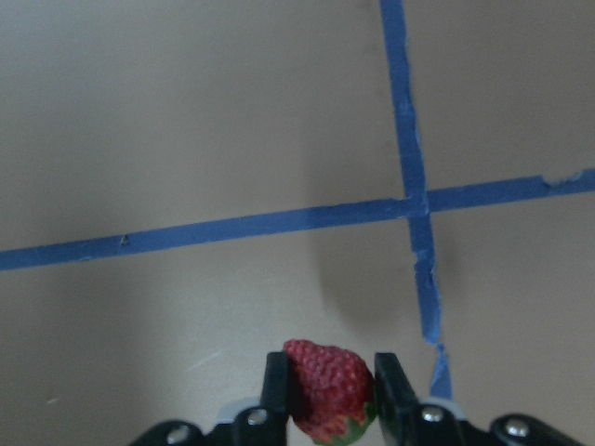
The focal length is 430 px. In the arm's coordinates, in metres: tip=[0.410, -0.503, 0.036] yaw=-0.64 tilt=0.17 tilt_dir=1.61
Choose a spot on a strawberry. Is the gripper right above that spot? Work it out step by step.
Strawberry: at (330, 390)
Spot straight below the gripper: (331, 379)
Gap right in the image ≈ 0.000 m
Gap up in the image ≈ 0.003 m
Image right, in the arm's axes = (cos(yaw), sin(yaw)) = (cos(-0.64), sin(-0.64)) = (0.802, -0.597)
Image up, in the arm's axes = (-sin(yaw), cos(yaw)) = (0.597, 0.802)
Move = gap right · image right + gap up · image up = 0.000 · (0.802, -0.597) + 0.003 · (0.597, 0.802) = (0.002, 0.002) m
Goal = tip + move = (0.410, -0.503) + (0.002, 0.002) = (0.412, -0.501) m
Distance to move = √(0.002² + 0.002²) = 0.003 m
Lined up (within 0.02 m)? 0.003 < 0.02, so yes
